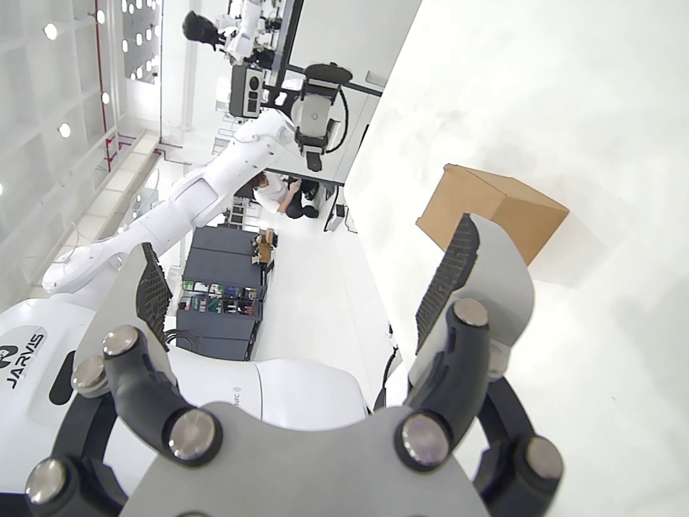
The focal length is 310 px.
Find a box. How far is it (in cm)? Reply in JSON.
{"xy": [528, 214], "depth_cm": 26.3}
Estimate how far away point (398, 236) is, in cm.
54.7
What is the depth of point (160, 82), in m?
6.119
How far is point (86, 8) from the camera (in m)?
4.991
